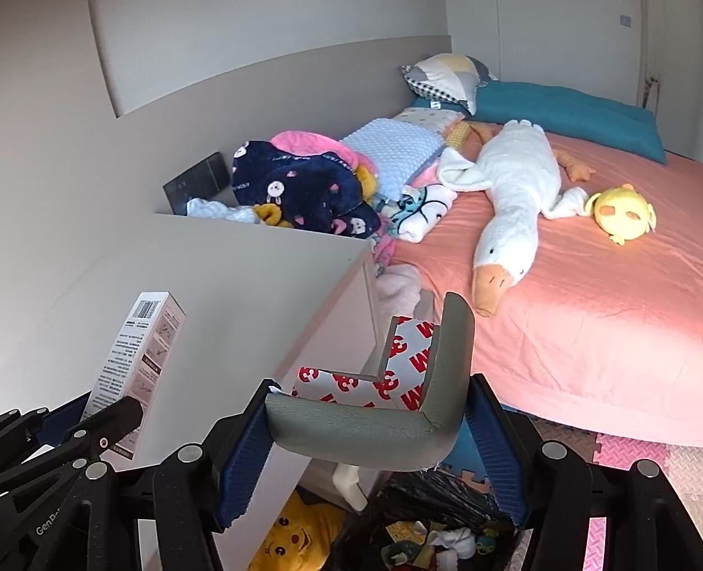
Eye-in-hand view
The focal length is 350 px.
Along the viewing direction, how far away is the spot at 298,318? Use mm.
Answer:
334 millimeters
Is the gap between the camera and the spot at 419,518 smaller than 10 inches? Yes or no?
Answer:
No
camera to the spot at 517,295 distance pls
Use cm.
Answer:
69.8 centimeters
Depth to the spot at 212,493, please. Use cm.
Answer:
6.3 centimeters
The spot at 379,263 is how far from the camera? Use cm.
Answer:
77.3 centimeters
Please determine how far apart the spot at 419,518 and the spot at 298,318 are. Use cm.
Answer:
70.6 centimeters
